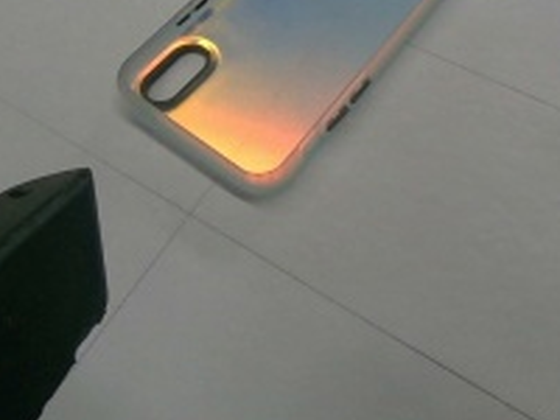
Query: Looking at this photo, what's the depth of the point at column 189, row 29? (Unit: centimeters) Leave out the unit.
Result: 23.3
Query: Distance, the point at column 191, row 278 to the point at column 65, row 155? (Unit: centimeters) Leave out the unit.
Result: 6.8
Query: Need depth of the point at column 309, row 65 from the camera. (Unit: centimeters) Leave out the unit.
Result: 21.7
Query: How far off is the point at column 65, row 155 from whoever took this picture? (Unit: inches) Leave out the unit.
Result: 8.7
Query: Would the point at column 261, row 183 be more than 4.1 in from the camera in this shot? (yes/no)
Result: Yes.
